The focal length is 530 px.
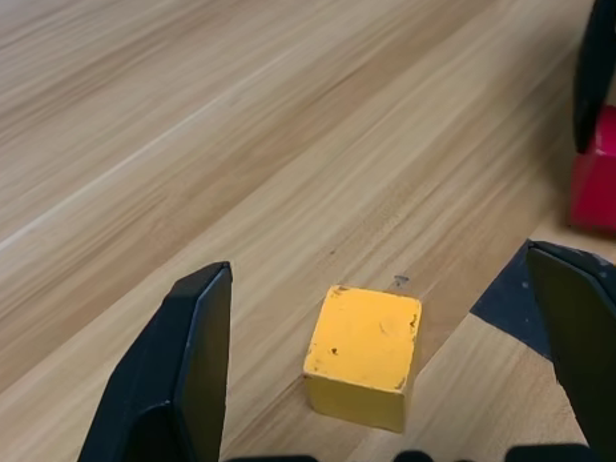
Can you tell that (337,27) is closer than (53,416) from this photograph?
No

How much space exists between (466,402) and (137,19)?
370 millimetres

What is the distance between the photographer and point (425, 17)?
38.4 cm

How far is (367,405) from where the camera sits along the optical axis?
7.48 inches

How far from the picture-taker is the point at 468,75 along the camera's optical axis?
1.123ft

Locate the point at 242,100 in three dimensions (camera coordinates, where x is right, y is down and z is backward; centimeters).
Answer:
(-4.2, -8.5, -34.5)

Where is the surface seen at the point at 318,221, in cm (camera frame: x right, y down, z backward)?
(0.6, -0.5, -27.6)

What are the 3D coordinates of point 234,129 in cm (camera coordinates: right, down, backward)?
(-4.5, -6.2, -32.7)

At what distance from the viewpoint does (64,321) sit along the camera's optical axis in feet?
0.806

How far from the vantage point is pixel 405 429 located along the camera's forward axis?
20.2 cm

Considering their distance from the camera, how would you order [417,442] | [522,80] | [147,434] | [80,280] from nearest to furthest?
[147,434] → [417,442] → [80,280] → [522,80]

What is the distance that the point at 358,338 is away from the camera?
190mm

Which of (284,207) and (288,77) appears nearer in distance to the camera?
(284,207)

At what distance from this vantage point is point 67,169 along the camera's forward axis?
31.6 cm

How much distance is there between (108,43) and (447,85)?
25.1 cm

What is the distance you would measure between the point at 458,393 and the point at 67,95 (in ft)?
1.036

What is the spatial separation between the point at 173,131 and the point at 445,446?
240 millimetres

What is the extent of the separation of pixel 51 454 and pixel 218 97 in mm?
231

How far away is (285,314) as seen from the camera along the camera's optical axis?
240 mm

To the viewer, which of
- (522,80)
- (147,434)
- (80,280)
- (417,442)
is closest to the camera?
(147,434)

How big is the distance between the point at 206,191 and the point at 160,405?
22.8 cm

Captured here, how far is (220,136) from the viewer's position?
32.5cm
